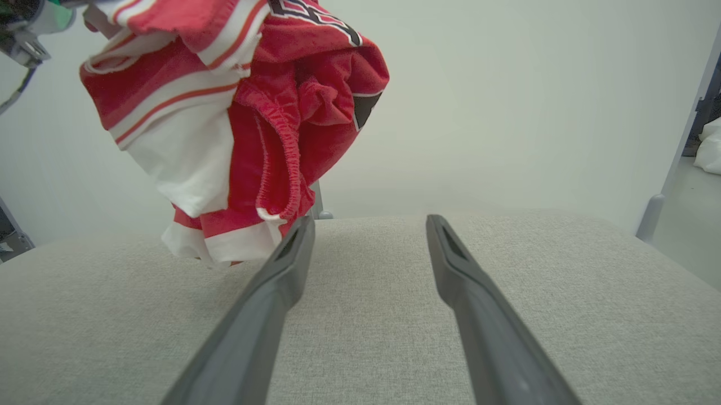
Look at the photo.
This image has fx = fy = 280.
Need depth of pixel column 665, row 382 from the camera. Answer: ~19.2 centimeters
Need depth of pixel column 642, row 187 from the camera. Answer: ~70.7 centimeters
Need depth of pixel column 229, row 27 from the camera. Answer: ~14.7 centimeters
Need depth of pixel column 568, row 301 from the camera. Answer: ~26.9 centimeters
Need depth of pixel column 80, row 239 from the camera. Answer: ~49.3 centimeters
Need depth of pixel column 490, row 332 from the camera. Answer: ~6.3 centimeters
